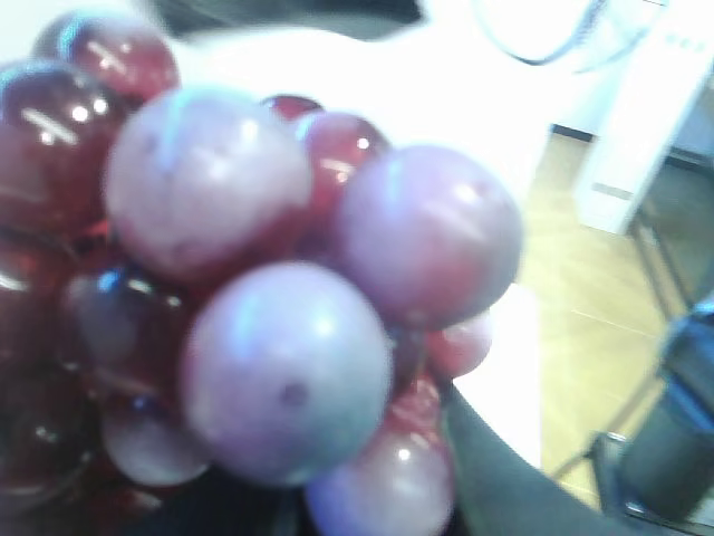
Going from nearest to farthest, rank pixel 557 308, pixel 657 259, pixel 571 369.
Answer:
pixel 571 369
pixel 557 308
pixel 657 259

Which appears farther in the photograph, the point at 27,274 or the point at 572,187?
the point at 572,187

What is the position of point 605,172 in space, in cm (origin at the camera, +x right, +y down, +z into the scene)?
(117.6, -36.7, 262.4)

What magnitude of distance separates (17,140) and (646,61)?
2.601m

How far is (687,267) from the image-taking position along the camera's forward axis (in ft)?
8.234

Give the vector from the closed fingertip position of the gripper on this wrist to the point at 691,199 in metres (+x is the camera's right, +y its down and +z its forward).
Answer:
(1.868, -0.315, 2.987)

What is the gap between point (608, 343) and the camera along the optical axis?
1.896 meters

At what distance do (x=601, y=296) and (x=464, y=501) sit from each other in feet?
7.553

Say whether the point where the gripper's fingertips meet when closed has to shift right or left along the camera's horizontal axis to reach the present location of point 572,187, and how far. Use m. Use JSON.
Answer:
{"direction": "right", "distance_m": 1.200}

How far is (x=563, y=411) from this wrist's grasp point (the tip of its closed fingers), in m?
1.598

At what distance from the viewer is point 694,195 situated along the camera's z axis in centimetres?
311.9

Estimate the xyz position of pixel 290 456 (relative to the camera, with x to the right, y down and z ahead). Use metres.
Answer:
(-0.007, 0.023, 0.061)

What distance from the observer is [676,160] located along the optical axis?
3.140 meters

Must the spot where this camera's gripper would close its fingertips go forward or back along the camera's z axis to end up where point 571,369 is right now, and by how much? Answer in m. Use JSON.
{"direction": "forward", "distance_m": 1.607}

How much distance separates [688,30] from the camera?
2098 millimetres

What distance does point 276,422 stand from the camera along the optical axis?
0.198ft

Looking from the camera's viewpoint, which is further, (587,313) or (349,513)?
(587,313)

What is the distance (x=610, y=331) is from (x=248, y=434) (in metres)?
2.132

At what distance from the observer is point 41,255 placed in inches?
3.16

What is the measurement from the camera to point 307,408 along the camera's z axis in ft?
0.199

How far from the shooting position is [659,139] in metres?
2.404

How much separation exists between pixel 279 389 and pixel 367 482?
19mm

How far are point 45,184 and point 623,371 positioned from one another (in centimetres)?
196.5

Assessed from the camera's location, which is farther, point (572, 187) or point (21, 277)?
point (572, 187)

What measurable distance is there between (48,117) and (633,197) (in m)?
2.874

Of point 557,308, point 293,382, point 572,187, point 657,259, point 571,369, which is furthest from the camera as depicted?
point 572,187

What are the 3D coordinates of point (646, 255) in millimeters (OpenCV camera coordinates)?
(1338, 25, 2563)
